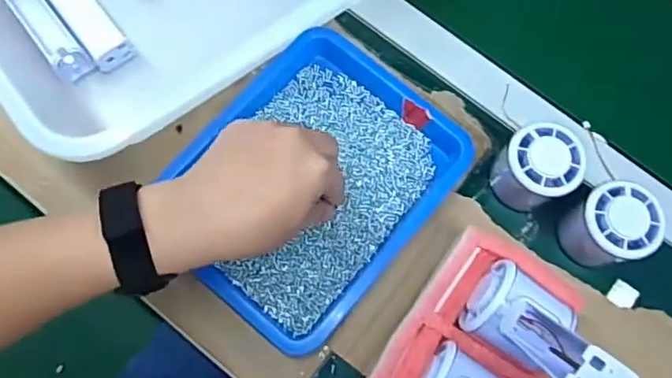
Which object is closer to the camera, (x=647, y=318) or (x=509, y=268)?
(x=509, y=268)

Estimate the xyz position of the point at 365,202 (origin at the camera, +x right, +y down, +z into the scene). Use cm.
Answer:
(2.3, 1.1, 44.7)

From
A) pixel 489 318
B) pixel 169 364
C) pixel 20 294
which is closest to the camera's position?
pixel 20 294

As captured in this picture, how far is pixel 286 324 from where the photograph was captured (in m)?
0.415

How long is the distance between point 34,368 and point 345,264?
90.9 cm

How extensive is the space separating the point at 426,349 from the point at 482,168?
16.7cm

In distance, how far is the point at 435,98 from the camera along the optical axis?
1.608 ft

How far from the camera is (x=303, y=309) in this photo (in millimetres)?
421

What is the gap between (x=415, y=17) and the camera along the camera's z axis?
51.0 cm

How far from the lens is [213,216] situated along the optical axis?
33.3 centimetres

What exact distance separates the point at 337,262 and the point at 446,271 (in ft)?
0.270

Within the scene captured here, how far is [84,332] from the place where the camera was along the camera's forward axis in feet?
3.733

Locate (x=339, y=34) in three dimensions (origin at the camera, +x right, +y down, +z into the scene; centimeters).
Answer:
(0.3, -13.2, 48.6)

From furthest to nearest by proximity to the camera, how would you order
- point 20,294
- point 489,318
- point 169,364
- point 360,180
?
point 169,364 > point 360,180 > point 489,318 > point 20,294

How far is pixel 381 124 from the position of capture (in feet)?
1.552

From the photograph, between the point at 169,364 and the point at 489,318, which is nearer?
the point at 489,318

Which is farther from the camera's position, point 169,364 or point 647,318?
point 169,364

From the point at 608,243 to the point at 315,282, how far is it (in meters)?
0.212

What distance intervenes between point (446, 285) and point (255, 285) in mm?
139

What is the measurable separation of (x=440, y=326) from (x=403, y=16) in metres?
0.275

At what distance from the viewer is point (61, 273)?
328 mm

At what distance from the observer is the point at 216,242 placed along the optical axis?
1.103 feet

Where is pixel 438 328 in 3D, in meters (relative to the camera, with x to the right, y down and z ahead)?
(0.070, 0.096, 0.390)
